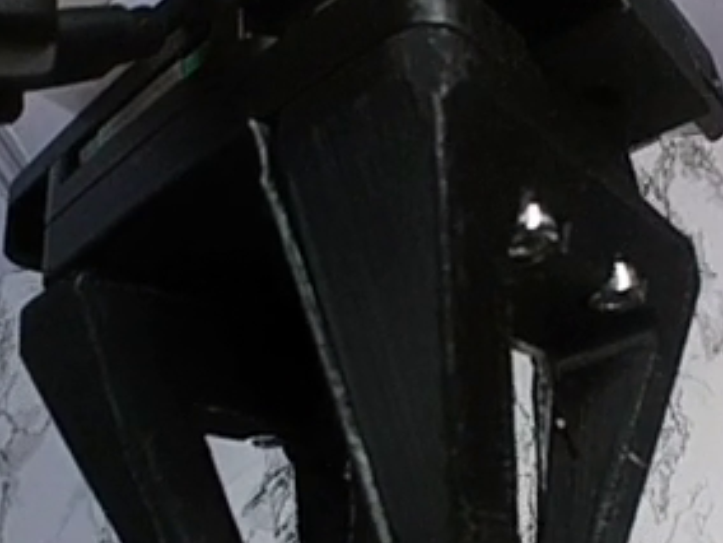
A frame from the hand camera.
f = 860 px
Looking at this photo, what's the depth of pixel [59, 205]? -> 0.119 metres.
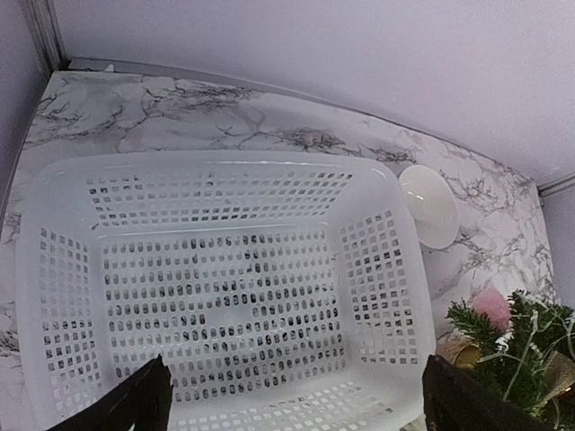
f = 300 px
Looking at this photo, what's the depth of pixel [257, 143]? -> 0.377 metres.
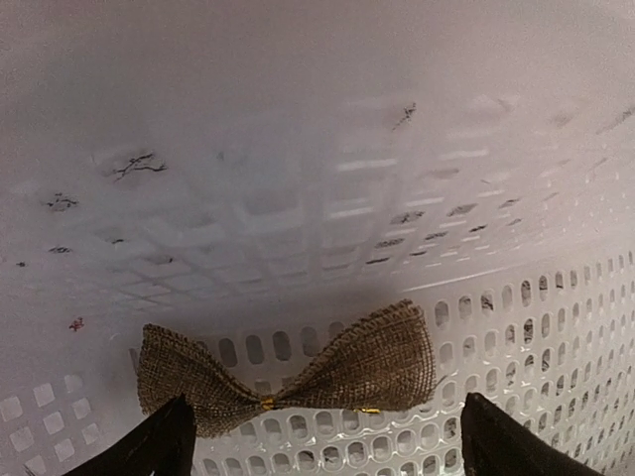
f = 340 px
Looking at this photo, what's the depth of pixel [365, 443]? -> 0.112 metres.
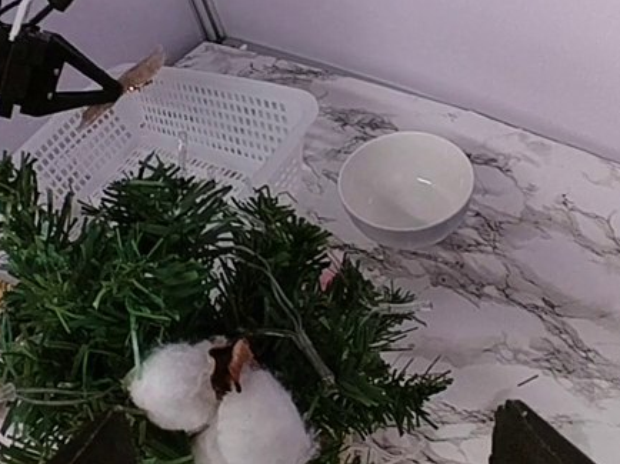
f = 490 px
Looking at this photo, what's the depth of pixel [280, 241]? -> 0.205 metres.
